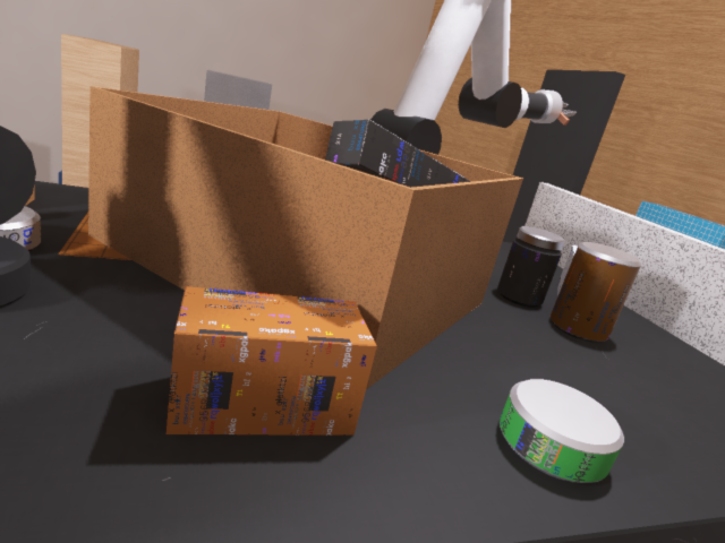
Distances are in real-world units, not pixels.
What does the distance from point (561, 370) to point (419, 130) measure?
379mm

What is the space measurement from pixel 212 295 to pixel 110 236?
0.290m

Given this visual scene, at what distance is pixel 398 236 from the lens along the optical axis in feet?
1.123

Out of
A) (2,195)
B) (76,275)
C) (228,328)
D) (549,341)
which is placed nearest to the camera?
(228,328)

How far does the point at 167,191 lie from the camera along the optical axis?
47.2 cm

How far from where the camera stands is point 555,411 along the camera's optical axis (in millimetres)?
358

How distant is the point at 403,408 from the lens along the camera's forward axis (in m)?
0.379

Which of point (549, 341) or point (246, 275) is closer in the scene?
point (246, 275)

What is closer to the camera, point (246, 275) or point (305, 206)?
point (305, 206)

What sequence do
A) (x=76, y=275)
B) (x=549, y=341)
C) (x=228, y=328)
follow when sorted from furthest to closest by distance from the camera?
(x=549, y=341) > (x=76, y=275) > (x=228, y=328)

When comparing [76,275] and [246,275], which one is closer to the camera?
[246,275]

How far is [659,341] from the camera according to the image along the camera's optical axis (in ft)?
2.115

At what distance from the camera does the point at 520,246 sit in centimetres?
63.9

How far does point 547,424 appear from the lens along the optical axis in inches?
13.33

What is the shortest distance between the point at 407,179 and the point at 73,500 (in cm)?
36.5

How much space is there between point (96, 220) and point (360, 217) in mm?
364

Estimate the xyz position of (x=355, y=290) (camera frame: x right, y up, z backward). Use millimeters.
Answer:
(-6, -15, -372)

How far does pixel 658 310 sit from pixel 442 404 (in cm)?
48.8

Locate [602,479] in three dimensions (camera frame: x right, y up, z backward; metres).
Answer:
(0.173, -0.150, -0.342)

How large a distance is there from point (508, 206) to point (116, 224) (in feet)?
1.481

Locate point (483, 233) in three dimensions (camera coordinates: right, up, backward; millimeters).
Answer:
(131, 41, -516)

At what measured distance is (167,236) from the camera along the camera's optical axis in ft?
1.595

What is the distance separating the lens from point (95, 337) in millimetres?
380
